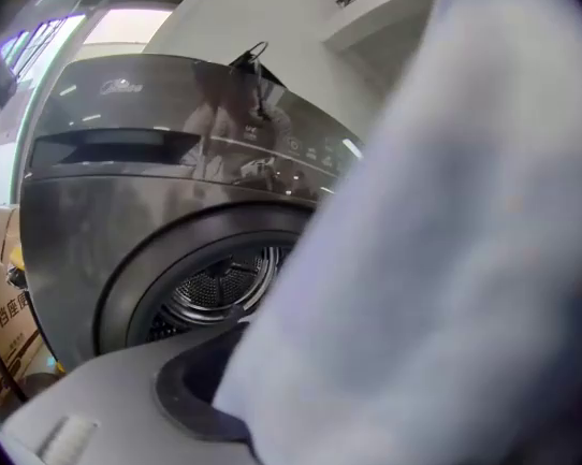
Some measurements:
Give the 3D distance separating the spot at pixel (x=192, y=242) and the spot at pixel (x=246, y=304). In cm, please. roughly 61.5 cm
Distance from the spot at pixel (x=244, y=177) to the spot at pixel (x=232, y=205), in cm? Approximately 2.9 cm.
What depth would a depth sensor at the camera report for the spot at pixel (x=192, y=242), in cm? About 14.1 cm.
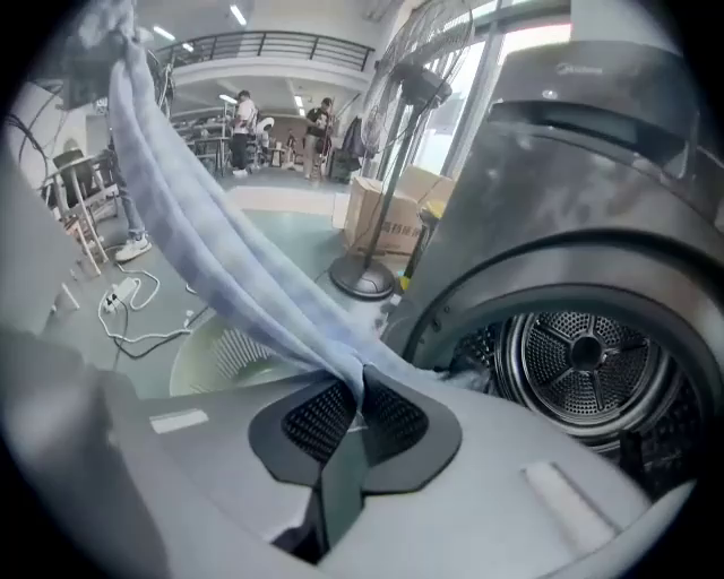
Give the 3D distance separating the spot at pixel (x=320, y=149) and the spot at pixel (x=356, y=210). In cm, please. roughly 302.6 cm
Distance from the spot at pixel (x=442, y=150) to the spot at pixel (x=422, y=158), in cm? Approximately 35.1 cm.
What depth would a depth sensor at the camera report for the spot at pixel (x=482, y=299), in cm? About 16.0 cm.
